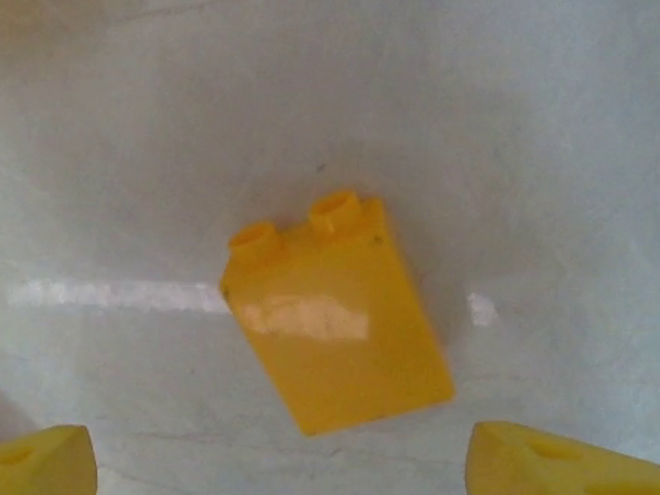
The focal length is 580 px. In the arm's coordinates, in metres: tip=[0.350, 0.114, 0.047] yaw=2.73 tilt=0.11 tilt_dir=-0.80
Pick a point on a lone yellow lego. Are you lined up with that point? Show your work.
Lone yellow lego: at (337, 330)
Going straight down, the gripper lands at: (288, 378)
Offset right in the image ≈ 0.009 m
Offset up in the image ≈ 0.013 m
Image right, in the arm's axes = (cos(yaw), sin(yaw)) = (cos(2.73), sin(2.73)) = (-0.916, 0.400)
Image up, in the arm's axes = (-sin(yaw), cos(yaw)) = (-0.400, -0.916)
Move = offset right × image right + offset up × image up = 0.009 × (-0.916, 0.400) + 0.013 × (-0.400, -0.916) = (-0.013, -0.008) m
New position = tip + move = (0.350, 0.114) + (-0.013, -0.008) = (0.337, 0.106) m
Length of the move = √((-0.013)² + (-0.008)²) = 0.015 m
Lined up (within 0.02 m)? 0.015 < 0.02, so yes
